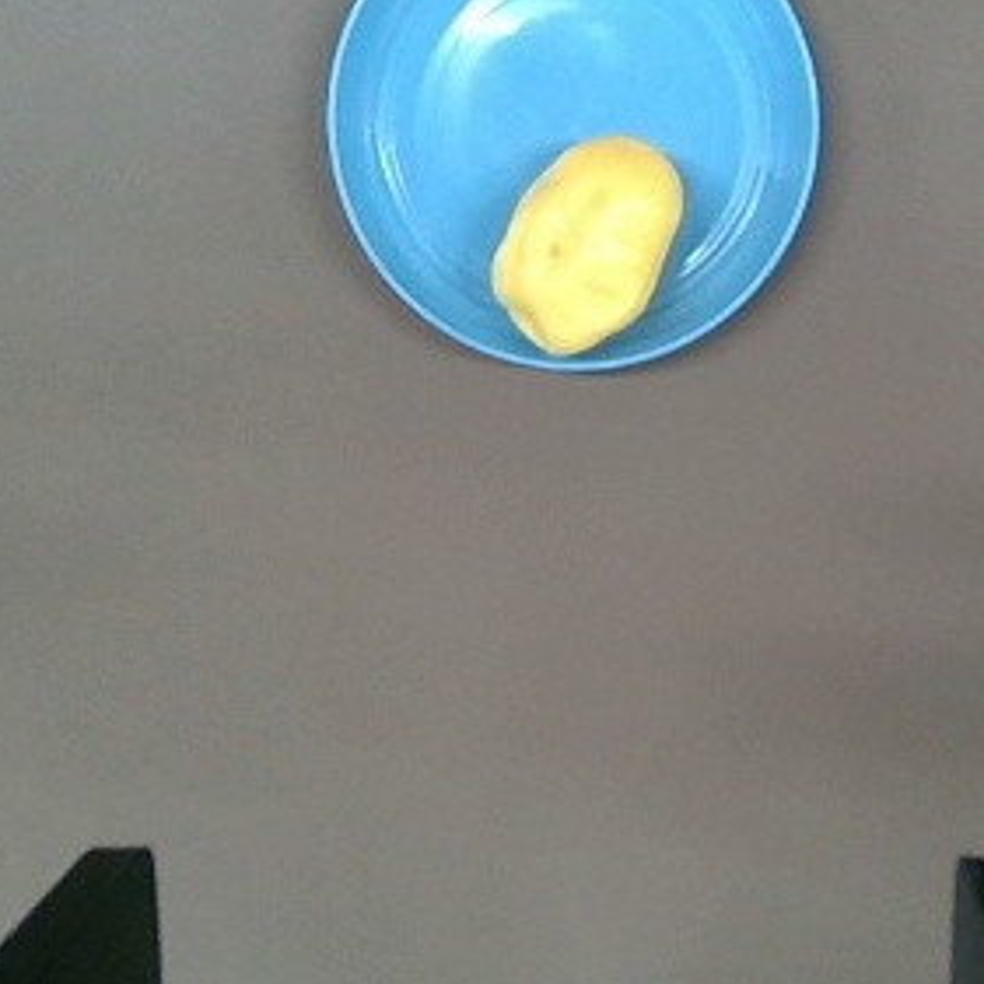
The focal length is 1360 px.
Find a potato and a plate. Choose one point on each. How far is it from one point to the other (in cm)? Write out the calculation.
Potato: pixel (583, 239), depth ≈ 53.1 cm
Plate: pixel (544, 19), depth ≈ 56.2 cm
Gap in the image plane ≈ 9.7 cm
Depth gap = 56.2 − 53.1 = 3.1 cm
Straight-line distance = √(gap in the image plane² + depth gap²) = √(9.7² + 3.1²) = 10.2 cm
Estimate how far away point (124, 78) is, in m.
0.572
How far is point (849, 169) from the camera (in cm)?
57.9
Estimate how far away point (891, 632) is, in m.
0.620
